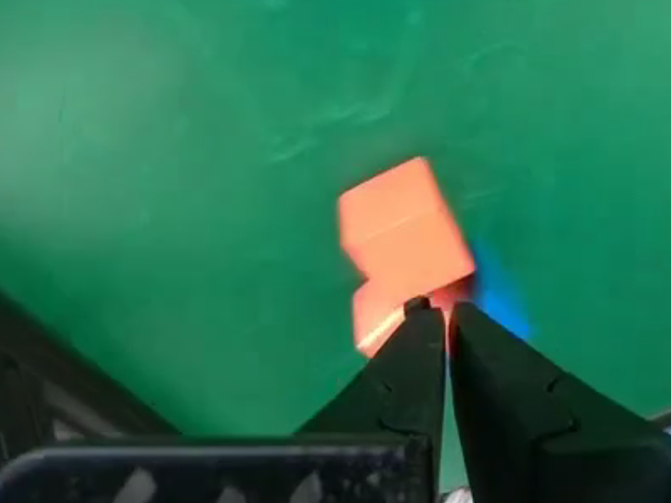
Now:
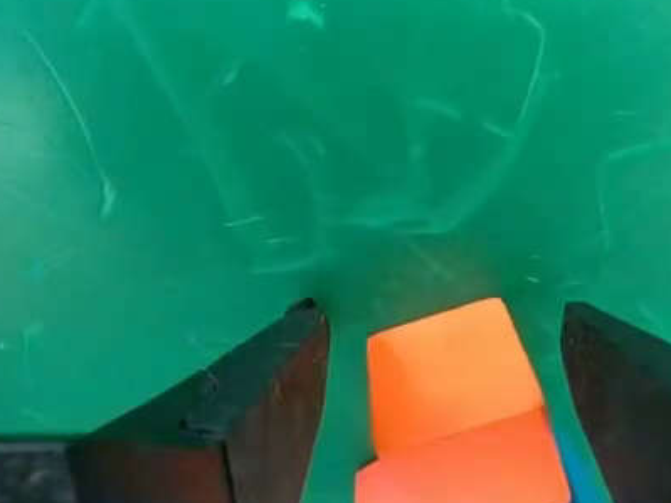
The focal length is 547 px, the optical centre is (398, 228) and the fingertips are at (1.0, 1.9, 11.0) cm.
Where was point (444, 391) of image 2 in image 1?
[385, 214]
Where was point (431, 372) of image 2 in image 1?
[381, 202]
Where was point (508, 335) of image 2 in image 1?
[425, 174]
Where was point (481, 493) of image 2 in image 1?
[417, 267]
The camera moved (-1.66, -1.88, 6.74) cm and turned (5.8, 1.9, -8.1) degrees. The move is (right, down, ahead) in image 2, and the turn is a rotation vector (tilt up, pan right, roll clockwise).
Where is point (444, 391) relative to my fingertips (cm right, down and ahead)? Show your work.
Same point in image 1: (385, 214)
Lens distortion: small
Corrected for the turn = (385, 214) rotated by (-5.8, -1.9, 8.1) degrees = (365, 266)
Disparity in y = 266 - 391 = -125 px
Pixels from centre = 266 - 228 = 38 px
Depth = (focal length * move down - pixels from centre * move ahead) / disparity = (547 * (-1.88) - 38 * 6.74) / (-125) = (-1028.36 - 256.12) / (-125) = -1284.48 / (-125) = 10.3 cm
Right of the camera = (x - centre x) * depth / focal length = (444 - 398) * 10.3 / 547 = 0.9 cm
Down from the camera = (y - centre y) * depth / focal length = (391 - 228) * 10.3 / 547 = 3.1 cm
Offset = (right, down, depth) - fingertips = (0.9, 3.1, 10.3) - (1.0, 1.9, 11.0) = (-0.1, 1.2, -0.7) cm
Between the fingers? yes
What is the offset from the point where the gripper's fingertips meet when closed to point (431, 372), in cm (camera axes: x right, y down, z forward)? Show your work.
Same point in image 1: (381, 202)
Lens distortion: small
Corrected for the turn = (381, 202) rotated by (-5.8, -1.9, 8.1) degrees = (363, 254)
Disparity in y = 254 - 372 = -118 px
Pixels from centre = 254 - 228 = 26 px
Depth = (focal length * move down - pixels from centre * move ahead) / disparity = (547 * (-1.88) - 26 * 6.74) / (-118) = (-1028.36 - 175.24) / (-118) = -1203.6 / (-118) = 10.2 cm
Right of the camera = (x - centre x) * depth / focal length = (431 - 398) * 10.2 / 547 = 0.6 cm
Down from the camera = (y - centre y) * depth / focal length = (372 - 228) * 10.2 / 547 = 2.7 cm
Offset = (right, down, depth) - fingertips = (0.6, 2.7, 10.2) - (1.0, 1.9, 11.0) = (-0.4, 0.8, -0.8) cm
Between the fingers? yes
